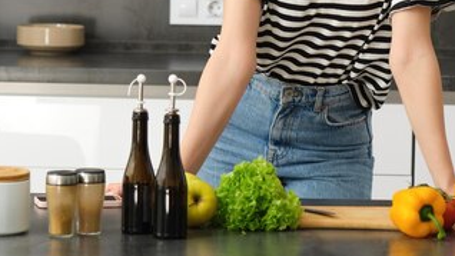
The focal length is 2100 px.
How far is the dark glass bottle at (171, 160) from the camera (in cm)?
265.6
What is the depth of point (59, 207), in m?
2.65
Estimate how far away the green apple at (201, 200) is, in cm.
270.6
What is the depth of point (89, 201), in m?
2.66
